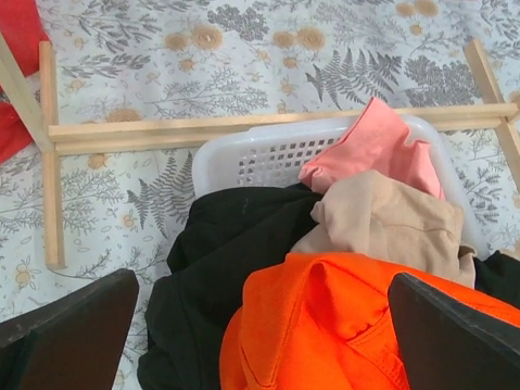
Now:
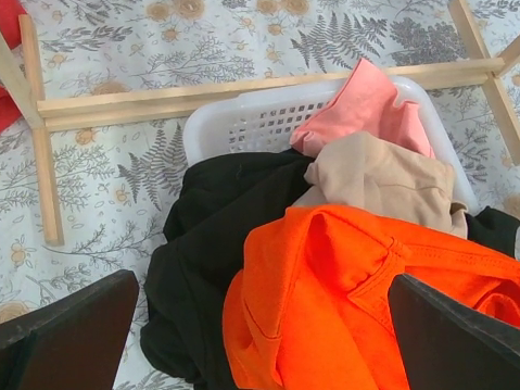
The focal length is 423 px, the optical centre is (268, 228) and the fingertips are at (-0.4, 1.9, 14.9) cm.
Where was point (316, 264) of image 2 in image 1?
[316, 310]
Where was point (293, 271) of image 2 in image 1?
[291, 319]
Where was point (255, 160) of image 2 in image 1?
[262, 194]
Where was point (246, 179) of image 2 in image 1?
[253, 214]
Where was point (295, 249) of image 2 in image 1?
[294, 297]
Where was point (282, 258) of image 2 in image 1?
[280, 305]
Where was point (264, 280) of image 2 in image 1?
[261, 326]
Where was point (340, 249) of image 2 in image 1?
[339, 299]
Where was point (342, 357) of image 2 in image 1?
out of view
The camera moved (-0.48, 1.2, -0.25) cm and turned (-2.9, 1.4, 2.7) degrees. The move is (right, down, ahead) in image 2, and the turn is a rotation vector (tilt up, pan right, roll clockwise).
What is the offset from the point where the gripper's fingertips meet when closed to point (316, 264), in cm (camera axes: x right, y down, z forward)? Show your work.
Same point in image 1: (316, 310)
Lens distortion: small
Without the rotation = (316, 310) rotated by (2.9, -1.4, -2.7) degrees = (308, 286)
Shift in y = 286 − 264 = 22 px
Pixels from centre = 286 − 228 = 58 px
Depth = (focal length × move down − pixels from centre × move ahead) ÷ shift = (423 × 1.2 − 58 × (-0.25)) ÷ 22 = (507.6 − (-14.5)) ÷ 22 = 522.1 ÷ 22 = 23.7 cm
Right of the camera = (x − centre x) × depth ÷ focal length = (316 − 268) × 23.7 ÷ 423 = 2.7 cm
Down from the camera = (y − centre y) × depth ÷ focal length = (264 − 228) × 23.7 ÷ 423 = 2.0 cm
From the fingertips = (right, down, depth) − fingertips = (2.7, 2.0, 23.7) − (-0.4, 1.9, 14.9) = (3.1, 0.1, 8.8) cm
Is that point where the fingertips would close? no
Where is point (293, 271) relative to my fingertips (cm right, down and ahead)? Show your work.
Same point in image 1: (291, 319)
Lens distortion: small
Without the rotation = (291, 319) rotated by (2.9, -1.4, -2.7) degrees = (284, 296)
Shift in y = 296 − 271 = 25 px
Pixels from centre = 296 − 228 = 68 px
Depth = (focal length × move down − pixels from centre × move ahead) ÷ shift = (423 × 1.2 − 68 × (-0.25)) ÷ 25 = (507.6 − (-17)) ÷ 25 = 524.6 ÷ 25 = 21.0 cm
Right of the camera = (x − centre x) × depth ÷ focal length = (293 − 268) × 21.0 ÷ 423 = 1.2 cm
Down from the camera = (y − centre y) × depth ÷ focal length = (271 − 228) × 21.0 ÷ 423 = 2.1 cm
From the fingertips = (right, down, depth) − fingertips = (1.2, 2.1, 21.0) − (-0.4, 1.9, 14.9) = (1.6, 0.2, 6.1) cm
Is that point where the fingertips would close? no
